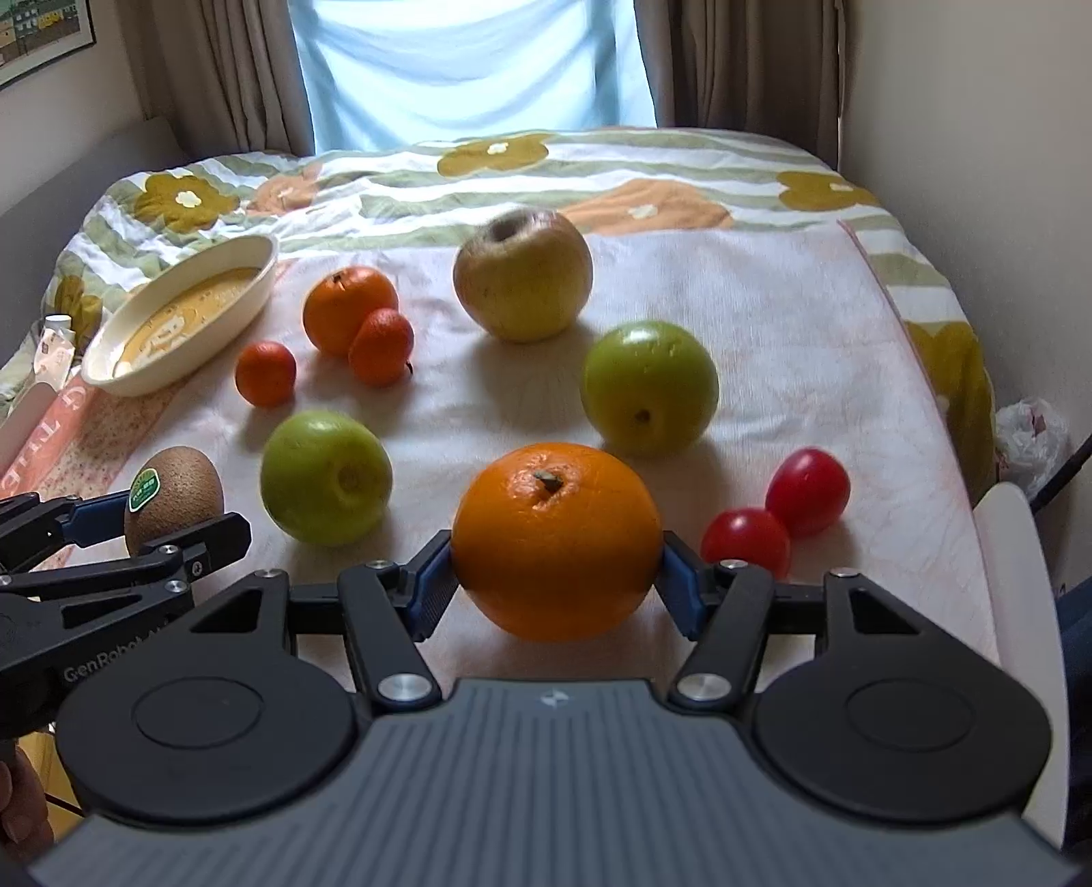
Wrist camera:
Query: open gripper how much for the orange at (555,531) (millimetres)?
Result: Approximately 52 millimeters.
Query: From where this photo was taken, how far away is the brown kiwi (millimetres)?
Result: Approximately 155 millimeters.
